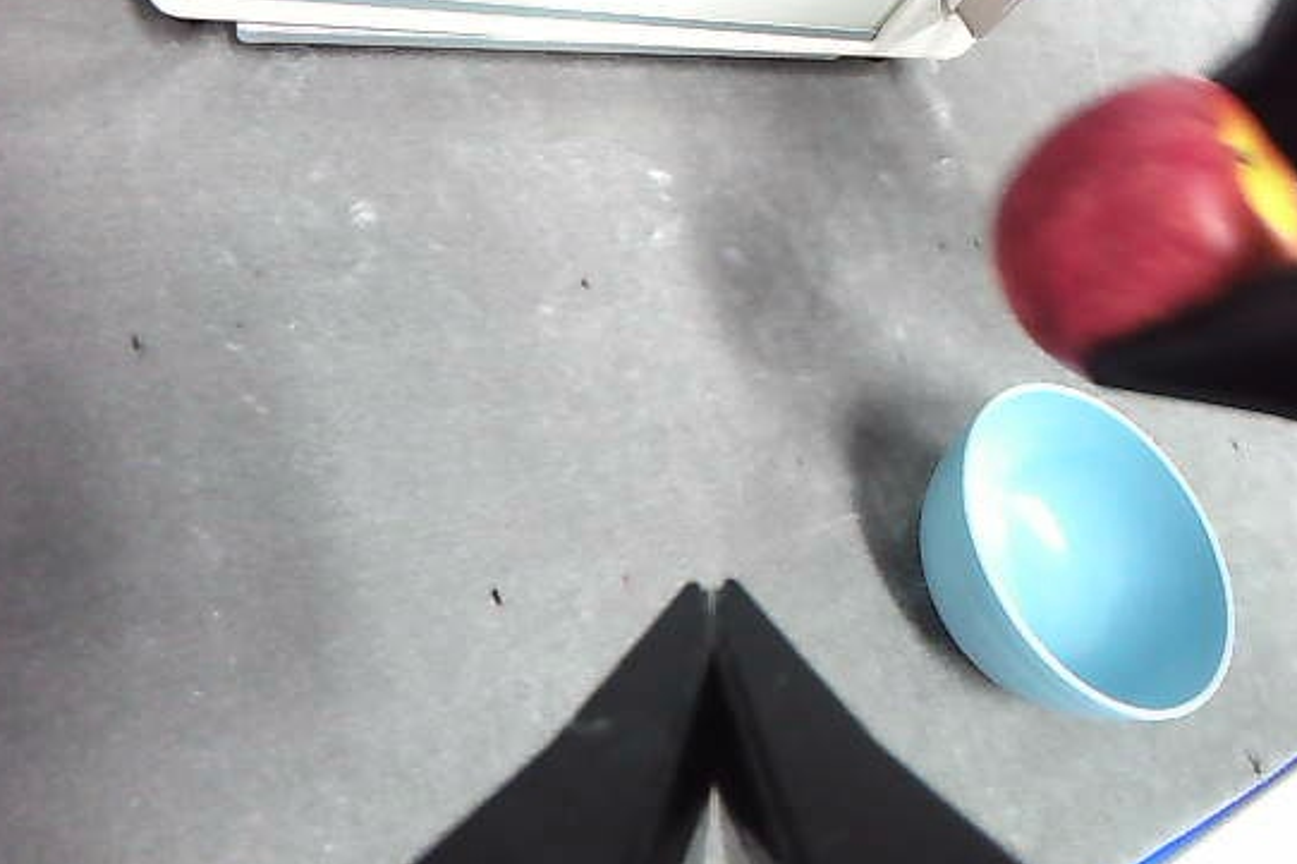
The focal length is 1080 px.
Q1. For the apple and the blue bowl, whose distance to the camera is larger?
A1. blue bowl

Q2. The blue bowl width? Use inches. Round it.
A2. 4

